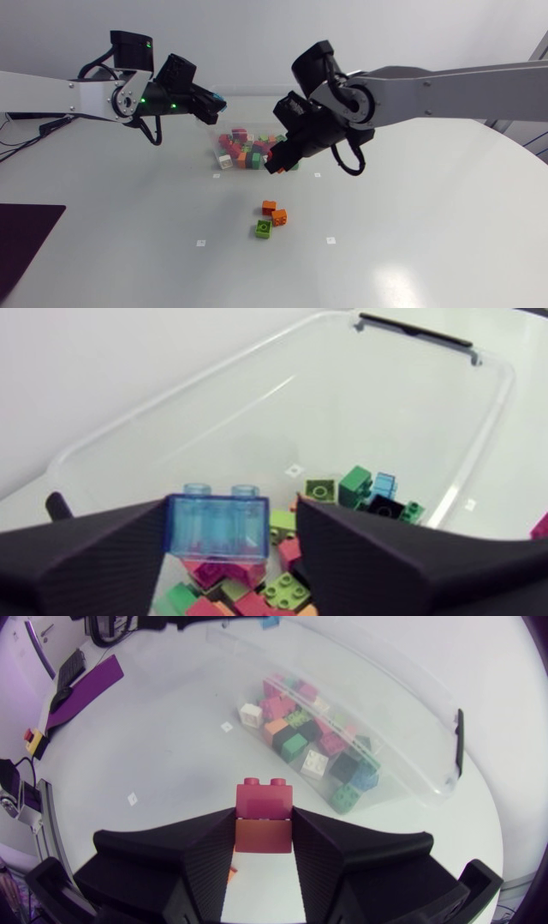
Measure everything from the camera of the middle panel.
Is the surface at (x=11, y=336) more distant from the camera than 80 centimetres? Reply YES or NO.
NO.

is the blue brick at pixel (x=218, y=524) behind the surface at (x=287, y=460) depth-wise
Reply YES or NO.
NO.

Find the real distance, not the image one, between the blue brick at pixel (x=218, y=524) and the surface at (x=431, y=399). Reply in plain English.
Straight line: 24 centimetres.

